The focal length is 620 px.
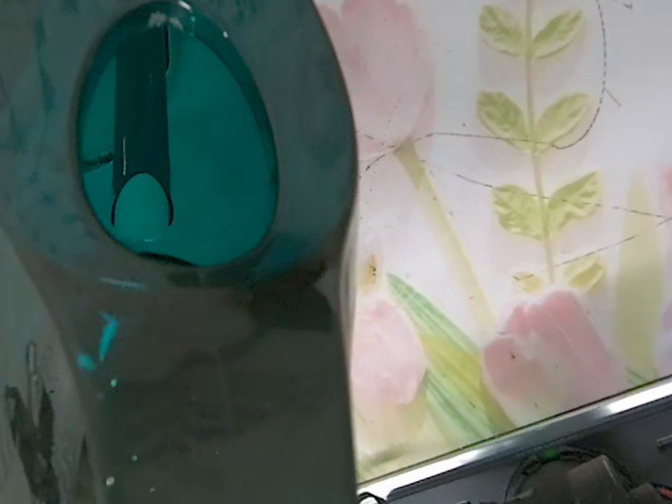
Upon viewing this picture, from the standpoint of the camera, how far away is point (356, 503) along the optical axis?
0.231 ft

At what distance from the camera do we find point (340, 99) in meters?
0.089

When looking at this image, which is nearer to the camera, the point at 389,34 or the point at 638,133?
the point at 638,133

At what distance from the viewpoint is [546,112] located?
0.357 meters

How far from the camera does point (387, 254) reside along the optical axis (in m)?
0.380

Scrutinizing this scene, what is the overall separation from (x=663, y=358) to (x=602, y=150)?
0.345ft

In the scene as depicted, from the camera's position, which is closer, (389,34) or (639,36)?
(639,36)

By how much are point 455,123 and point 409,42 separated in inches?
2.07

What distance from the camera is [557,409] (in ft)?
1.163

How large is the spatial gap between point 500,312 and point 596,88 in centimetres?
12.3

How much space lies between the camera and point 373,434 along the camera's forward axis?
385mm

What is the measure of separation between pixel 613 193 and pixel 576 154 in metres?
0.026

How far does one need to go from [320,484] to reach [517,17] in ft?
1.115

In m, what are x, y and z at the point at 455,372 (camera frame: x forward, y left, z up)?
(0.373, -0.066, -0.064)

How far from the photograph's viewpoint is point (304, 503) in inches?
2.66

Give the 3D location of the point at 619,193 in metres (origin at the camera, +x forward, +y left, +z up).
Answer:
(0.350, -0.146, 0.029)

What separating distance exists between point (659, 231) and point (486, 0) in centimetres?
14.8

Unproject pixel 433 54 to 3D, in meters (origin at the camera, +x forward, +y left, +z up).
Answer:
(0.370, -0.054, 0.108)

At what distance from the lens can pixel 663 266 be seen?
13.64 inches

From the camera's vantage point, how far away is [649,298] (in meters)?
0.348
